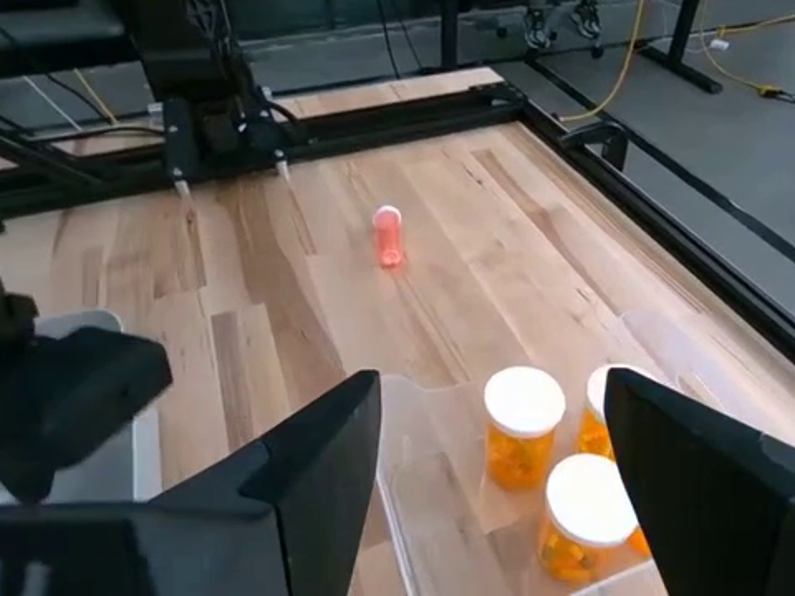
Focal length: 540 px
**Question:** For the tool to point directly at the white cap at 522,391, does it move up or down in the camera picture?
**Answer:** down

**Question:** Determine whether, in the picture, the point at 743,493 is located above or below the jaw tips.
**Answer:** below

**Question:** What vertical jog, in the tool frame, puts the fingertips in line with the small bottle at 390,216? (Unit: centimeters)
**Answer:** down by 5.0 centimeters

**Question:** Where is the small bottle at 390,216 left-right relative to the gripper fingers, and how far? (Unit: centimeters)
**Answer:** left by 6.9 centimeters

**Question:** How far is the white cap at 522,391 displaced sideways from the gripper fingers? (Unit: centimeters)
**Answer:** right by 2.9 centimeters

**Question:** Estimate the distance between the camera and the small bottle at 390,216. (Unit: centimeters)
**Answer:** 49.9 centimeters

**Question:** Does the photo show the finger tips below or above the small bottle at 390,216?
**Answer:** below

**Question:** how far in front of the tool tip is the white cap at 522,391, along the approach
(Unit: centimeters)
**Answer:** 16.9 centimeters

